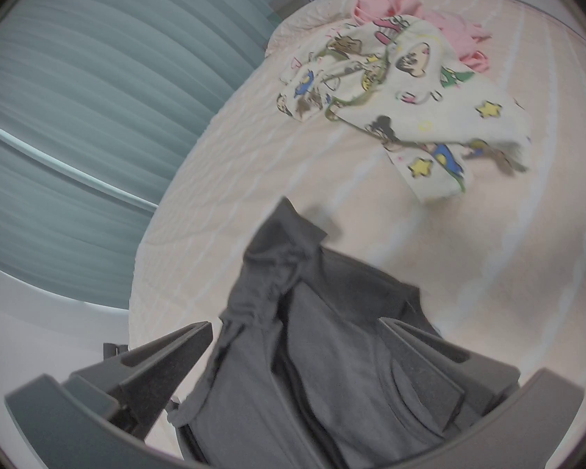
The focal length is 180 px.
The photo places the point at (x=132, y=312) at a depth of 0.695 metres.
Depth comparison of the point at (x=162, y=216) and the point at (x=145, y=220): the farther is the point at (x=145, y=220).
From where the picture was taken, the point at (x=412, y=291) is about 0.115 metres away.
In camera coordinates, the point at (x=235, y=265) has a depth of 0.263 metres.
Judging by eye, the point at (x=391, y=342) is 0.076 metres from the camera.
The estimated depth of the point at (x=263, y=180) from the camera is 0.291 metres.
